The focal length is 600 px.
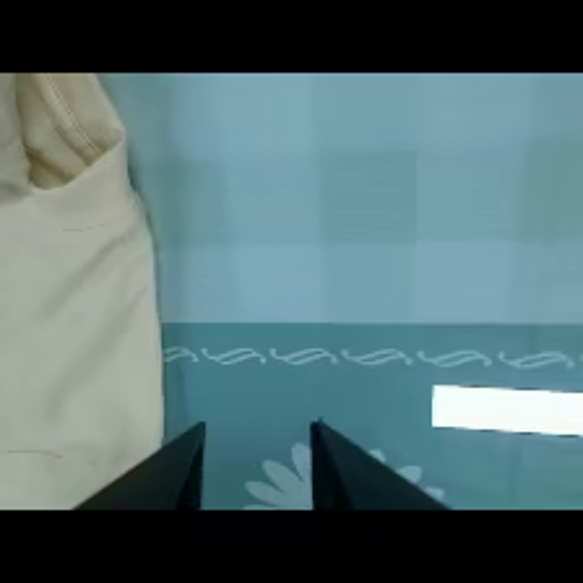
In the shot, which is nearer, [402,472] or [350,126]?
[350,126]

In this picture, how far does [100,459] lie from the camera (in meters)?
0.354

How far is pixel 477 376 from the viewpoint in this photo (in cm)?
29.2

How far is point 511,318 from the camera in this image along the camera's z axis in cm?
27.5

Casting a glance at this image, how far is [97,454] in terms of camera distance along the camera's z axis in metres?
0.352

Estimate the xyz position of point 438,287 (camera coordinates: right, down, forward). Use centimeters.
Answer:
(8.5, -1.7, 27.3)

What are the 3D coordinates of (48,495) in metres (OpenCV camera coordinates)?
(-0.129, 0.108, 0.377)

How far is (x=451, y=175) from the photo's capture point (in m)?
0.247

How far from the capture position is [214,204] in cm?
27.1

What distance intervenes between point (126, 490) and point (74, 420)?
22.0cm

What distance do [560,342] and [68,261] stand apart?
0.785 feet

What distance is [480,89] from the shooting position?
0.754 feet

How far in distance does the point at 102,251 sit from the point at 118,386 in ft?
0.260

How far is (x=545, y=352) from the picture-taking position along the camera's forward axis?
280 mm

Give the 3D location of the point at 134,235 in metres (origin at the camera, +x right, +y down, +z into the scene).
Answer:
(-0.057, -0.043, 0.286)

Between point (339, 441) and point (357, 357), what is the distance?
12.6 cm

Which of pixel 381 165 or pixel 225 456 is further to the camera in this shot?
pixel 225 456

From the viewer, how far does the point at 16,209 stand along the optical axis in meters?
0.290

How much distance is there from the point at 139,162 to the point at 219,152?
38mm

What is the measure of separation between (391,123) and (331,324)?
9.7 centimetres
